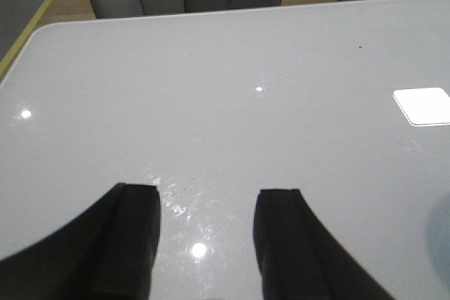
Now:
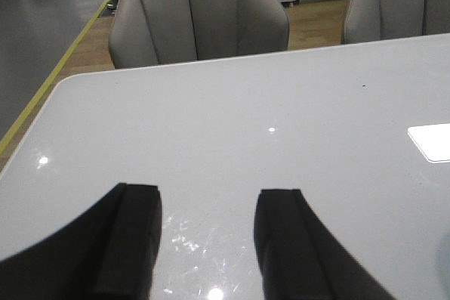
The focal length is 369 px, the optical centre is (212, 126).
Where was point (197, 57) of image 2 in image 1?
[185, 9]
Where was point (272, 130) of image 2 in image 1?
[262, 92]
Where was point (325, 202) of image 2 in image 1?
[315, 169]
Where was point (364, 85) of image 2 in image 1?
[360, 46]
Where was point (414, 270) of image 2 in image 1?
[402, 240]
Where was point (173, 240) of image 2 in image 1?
hidden
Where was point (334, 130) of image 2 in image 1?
[328, 93]
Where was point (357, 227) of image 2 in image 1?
[347, 195]
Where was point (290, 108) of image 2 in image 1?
[282, 68]
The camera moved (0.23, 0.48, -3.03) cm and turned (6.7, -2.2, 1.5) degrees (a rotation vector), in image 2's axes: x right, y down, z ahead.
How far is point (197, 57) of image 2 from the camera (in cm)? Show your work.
Match in image 1: (185, 9)
Lens distortion: small
Without the rotation = (185, 9) rotated by (-6.7, 2.2, -1.5) degrees = (197, 56)
Parallax in y = 56 - 57 = -1 px, too small to triangulate
Depth ≈ 111.8 cm
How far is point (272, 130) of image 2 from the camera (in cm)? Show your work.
Match in image 1: (262, 92)
Lens distortion: small
Without the rotation = (262, 92) rotated by (-6.7, 2.2, -1.5) degrees = (276, 134)
Parallax in x = 276 - 272 = 4 px, too small to triangulate
Depth ≈ 60.4 cm
